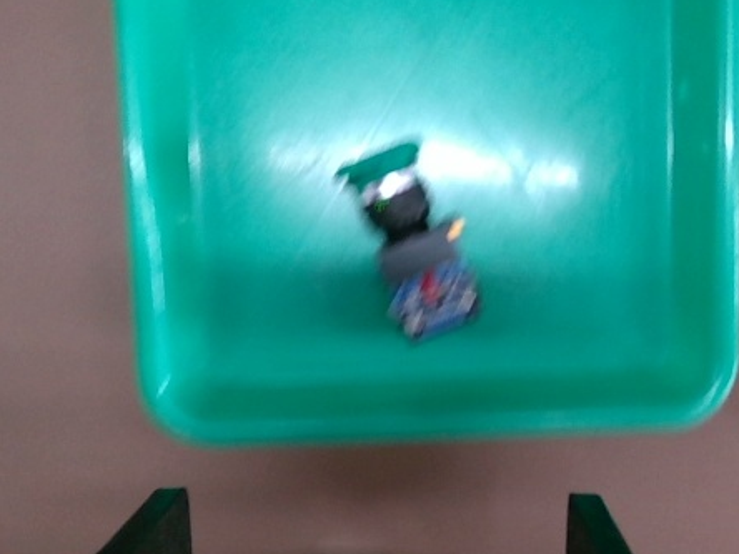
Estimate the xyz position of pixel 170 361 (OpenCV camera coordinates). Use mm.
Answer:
(-83, 36, 279)

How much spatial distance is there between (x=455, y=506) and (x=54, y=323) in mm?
200

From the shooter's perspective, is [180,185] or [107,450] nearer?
[180,185]

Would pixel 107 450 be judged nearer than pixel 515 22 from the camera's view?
No

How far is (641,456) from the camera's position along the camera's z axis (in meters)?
0.289

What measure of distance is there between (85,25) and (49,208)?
0.081 meters

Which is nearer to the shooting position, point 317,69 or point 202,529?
point 317,69

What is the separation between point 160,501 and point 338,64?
0.199m

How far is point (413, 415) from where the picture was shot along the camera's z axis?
0.271 meters

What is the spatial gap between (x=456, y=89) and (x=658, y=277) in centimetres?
12.3

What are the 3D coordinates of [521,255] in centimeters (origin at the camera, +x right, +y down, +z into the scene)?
(6.8, -1.0, 28.4)

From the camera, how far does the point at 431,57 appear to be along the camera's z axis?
0.913 ft

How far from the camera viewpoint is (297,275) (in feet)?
0.954

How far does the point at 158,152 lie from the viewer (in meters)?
0.273

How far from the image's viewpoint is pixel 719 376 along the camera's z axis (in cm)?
26.1

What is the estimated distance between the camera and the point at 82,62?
11.38 inches

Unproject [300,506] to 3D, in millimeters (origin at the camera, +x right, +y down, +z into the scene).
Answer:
(-31, 106, 301)

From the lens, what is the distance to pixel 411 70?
11.00 inches

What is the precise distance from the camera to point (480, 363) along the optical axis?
288mm

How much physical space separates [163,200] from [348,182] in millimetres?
77

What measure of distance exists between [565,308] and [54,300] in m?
0.229
